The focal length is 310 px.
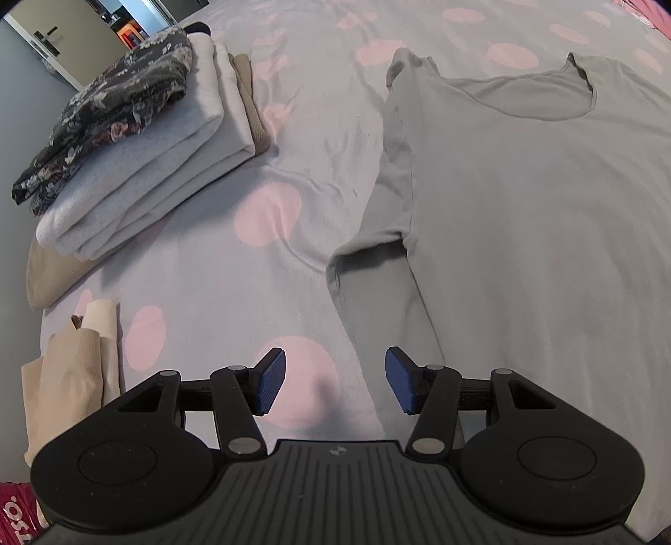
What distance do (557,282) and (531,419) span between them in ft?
0.572

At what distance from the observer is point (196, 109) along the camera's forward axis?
0.227 meters

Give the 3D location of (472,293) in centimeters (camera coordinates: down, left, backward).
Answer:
(0.9, -9.7, -21.1)

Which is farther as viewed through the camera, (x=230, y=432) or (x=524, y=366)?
(x=524, y=366)

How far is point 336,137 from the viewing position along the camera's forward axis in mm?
302

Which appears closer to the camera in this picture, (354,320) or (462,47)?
(354,320)

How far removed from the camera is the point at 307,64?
0.381 meters

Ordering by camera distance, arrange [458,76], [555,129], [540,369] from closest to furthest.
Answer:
[540,369]
[555,129]
[458,76]

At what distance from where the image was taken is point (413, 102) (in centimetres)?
27.8

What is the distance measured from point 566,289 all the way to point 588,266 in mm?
31

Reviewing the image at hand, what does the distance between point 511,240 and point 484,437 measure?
0.193m

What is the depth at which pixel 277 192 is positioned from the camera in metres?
0.294

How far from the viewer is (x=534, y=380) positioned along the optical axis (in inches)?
6.97

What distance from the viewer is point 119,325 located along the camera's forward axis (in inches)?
12.45

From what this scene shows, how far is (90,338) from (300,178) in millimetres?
287

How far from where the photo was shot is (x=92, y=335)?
0.263 meters

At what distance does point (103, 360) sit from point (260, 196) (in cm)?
25.6

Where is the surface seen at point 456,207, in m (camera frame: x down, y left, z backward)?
(-0.059, -0.096, -0.236)

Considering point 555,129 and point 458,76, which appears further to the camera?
point 458,76

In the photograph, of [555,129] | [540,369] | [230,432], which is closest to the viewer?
[230,432]

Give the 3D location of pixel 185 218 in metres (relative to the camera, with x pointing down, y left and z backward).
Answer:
(-0.071, 0.174, -0.324)

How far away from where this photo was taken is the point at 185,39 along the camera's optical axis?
27.6 centimetres

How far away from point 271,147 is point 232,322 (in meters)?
0.197
